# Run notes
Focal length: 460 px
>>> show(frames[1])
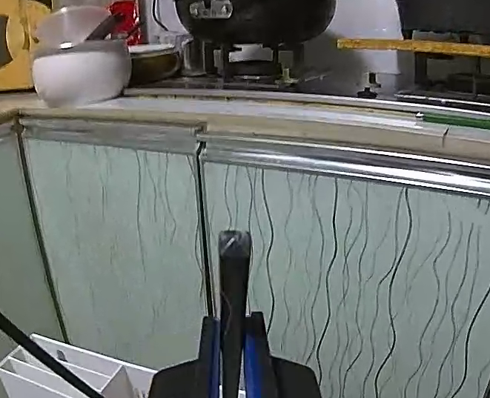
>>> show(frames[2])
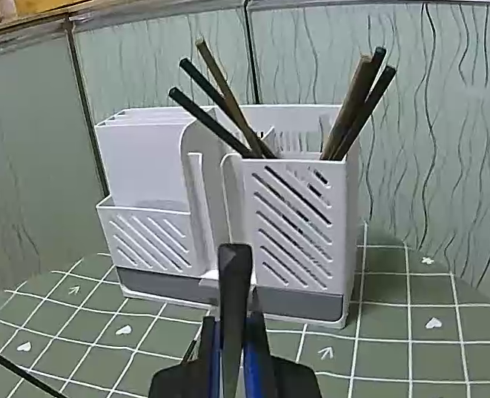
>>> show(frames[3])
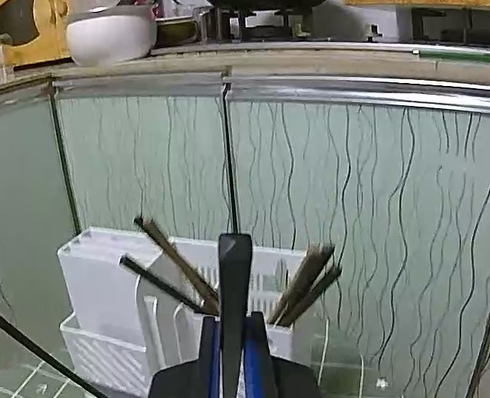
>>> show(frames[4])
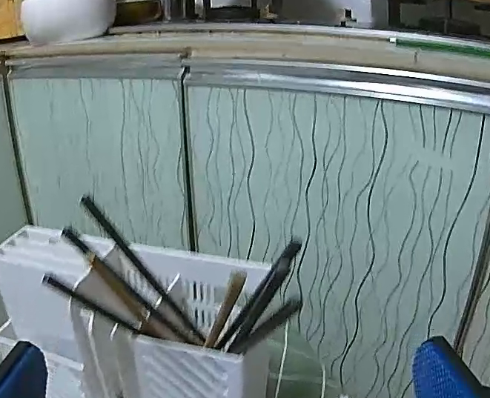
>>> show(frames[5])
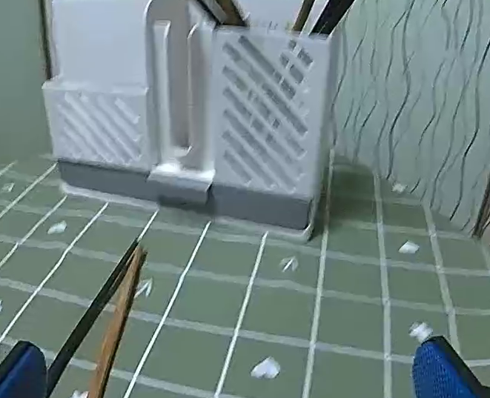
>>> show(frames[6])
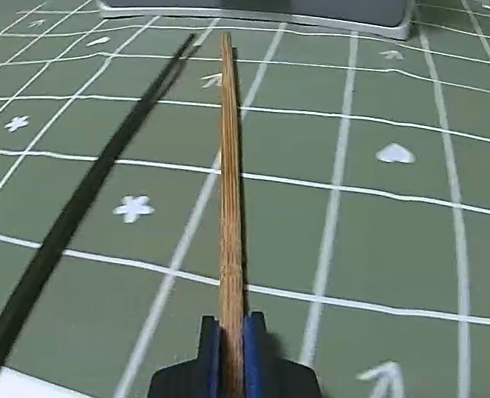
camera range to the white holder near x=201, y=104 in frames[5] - 33.7 cm
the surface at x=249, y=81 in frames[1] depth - 80.3 cm
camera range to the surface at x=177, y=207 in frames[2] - 42.0 cm
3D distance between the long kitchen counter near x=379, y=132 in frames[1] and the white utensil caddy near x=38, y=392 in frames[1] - 43.3 cm
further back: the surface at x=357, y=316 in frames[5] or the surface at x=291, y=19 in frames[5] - The surface at x=291, y=19 in frames[5]
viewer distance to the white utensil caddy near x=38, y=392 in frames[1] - 32.2 cm
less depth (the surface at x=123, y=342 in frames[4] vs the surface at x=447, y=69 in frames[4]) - The surface at x=123, y=342 in frames[4]
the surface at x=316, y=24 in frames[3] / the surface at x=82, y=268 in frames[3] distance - 98.9 cm
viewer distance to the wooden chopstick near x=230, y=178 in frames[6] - 17.4 cm
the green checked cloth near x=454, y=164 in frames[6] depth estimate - 18.2 cm
